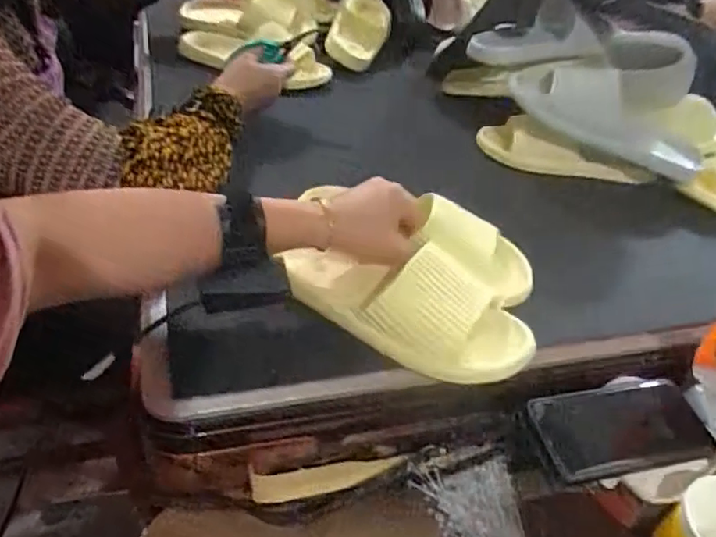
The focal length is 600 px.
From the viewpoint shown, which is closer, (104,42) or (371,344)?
(371,344)

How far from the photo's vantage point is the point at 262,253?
47.9 cm

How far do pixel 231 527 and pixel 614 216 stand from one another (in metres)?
0.643

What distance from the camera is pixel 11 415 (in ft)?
1.668

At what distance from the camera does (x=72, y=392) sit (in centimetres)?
51.9

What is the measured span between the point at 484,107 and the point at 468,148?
11.3 centimetres

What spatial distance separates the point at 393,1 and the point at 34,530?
1095 millimetres

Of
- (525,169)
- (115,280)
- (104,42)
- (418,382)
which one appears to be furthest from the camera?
(104,42)

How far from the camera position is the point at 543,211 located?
87.2 centimetres

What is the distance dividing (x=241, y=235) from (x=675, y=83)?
660mm

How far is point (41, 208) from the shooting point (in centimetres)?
42.2

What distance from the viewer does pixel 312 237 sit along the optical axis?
51.3cm

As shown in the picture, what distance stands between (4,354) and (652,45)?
0.790m

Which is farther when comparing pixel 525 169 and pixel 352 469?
pixel 525 169

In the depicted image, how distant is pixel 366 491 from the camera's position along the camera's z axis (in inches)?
20.59

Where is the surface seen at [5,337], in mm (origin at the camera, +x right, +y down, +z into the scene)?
(-230, 45, 389)

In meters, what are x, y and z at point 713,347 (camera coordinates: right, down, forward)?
(0.311, 0.069, 0.523)

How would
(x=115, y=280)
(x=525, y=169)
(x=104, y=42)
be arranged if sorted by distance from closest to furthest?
(x=115, y=280), (x=525, y=169), (x=104, y=42)

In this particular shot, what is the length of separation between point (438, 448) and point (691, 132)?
0.642m

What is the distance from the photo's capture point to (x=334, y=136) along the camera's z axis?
817mm

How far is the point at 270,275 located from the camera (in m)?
0.472

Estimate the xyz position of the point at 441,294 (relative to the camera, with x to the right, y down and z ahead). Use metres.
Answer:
(0.073, 0.023, 0.522)
